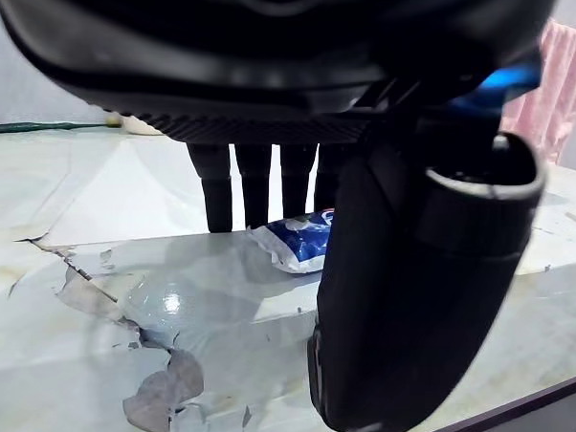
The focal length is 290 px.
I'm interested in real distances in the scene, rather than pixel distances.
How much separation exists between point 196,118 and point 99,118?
57.8 centimetres

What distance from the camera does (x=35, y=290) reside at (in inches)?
5.29

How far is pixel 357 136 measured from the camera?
0.238ft

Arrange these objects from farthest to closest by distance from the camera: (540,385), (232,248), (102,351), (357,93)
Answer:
(540,385) → (232,248) → (102,351) → (357,93)

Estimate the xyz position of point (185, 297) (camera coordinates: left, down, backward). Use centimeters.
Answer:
(4.6, 3.7, -13.3)

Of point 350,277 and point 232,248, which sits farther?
point 232,248

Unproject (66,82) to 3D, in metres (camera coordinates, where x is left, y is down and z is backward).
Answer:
(0.040, -0.024, -0.056)

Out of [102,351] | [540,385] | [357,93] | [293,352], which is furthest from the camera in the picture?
[540,385]

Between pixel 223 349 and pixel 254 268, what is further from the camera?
pixel 254 268

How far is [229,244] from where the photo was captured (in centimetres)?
16.7

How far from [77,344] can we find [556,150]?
1095 mm

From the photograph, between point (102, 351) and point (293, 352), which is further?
point (293, 352)

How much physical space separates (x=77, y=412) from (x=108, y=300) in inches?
1.81

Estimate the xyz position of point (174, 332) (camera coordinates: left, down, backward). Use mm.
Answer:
(46, 48, -120)

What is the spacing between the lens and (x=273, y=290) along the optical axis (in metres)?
0.14

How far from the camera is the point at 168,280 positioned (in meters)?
0.14

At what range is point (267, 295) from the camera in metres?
0.14

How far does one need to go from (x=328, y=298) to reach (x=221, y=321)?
0.07 metres

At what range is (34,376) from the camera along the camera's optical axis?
0.11 metres

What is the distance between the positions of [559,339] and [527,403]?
3.17 inches

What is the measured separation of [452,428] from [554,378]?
11.1 centimetres

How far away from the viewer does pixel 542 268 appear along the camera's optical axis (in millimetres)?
173

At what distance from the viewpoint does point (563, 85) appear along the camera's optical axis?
2.284 feet
